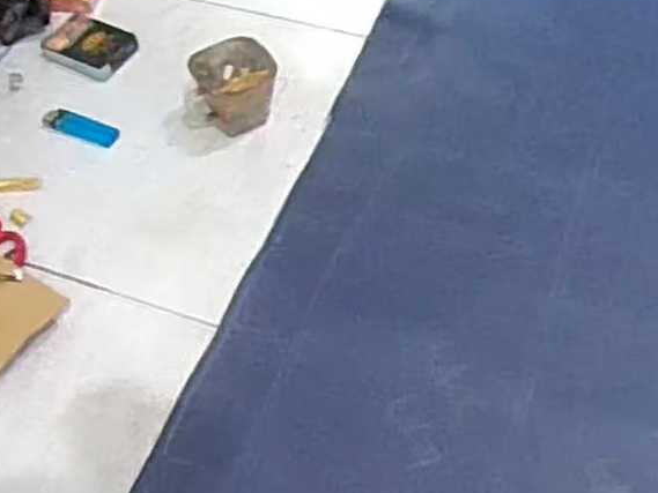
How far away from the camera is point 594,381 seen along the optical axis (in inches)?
25.48

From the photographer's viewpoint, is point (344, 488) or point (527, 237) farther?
point (527, 237)

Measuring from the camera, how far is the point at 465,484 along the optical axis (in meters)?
0.60

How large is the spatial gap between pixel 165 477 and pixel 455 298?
10.19 inches

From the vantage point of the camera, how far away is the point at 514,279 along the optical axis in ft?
2.27

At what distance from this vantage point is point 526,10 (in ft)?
3.08

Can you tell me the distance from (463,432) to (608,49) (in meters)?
0.48

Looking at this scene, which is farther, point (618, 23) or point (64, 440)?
point (618, 23)

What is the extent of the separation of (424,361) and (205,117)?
1.131ft

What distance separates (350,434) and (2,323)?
0.983ft

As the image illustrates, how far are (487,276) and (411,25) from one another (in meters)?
0.35

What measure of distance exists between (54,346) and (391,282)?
27.9 centimetres

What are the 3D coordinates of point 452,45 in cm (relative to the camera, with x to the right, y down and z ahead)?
(13.0, -21.2, 91.7)

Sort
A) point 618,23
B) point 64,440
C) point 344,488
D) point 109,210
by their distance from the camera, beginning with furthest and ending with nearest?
point 618,23
point 109,210
point 64,440
point 344,488

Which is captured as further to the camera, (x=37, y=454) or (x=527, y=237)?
(x=527, y=237)

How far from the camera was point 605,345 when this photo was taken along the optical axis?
2.175 feet

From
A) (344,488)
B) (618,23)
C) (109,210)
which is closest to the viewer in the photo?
(344,488)

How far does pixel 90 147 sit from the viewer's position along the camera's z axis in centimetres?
84.4

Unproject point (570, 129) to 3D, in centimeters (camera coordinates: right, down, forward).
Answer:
(23.1, -11.1, 83.3)

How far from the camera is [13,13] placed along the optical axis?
0.95 meters

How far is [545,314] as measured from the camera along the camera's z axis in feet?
2.22

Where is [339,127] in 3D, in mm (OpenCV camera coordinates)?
(10, -114, 832)

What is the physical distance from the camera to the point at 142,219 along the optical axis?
32.20 inches
